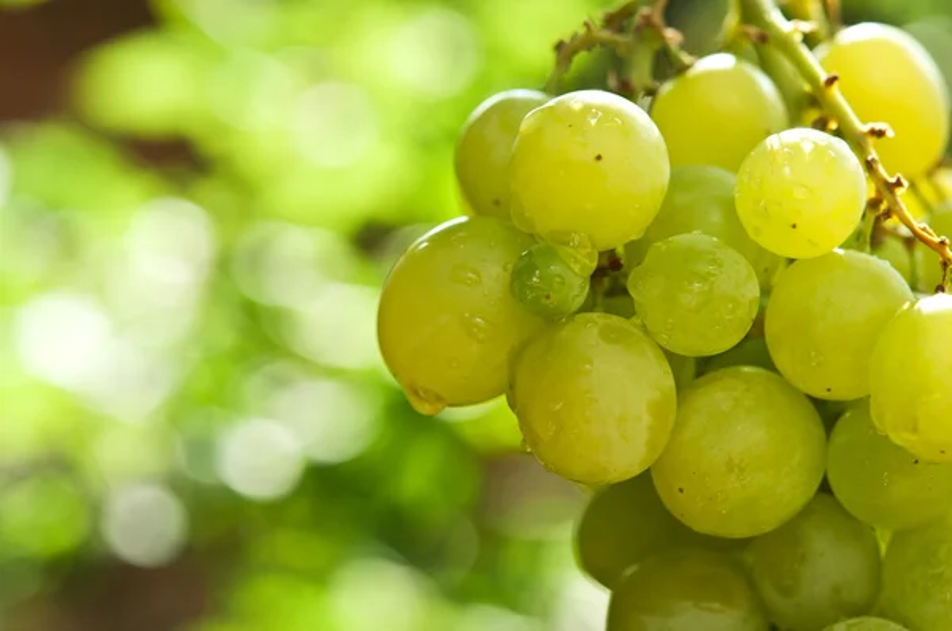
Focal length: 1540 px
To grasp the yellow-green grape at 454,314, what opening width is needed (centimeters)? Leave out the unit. 2.0
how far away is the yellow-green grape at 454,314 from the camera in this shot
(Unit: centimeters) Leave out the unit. 15.1
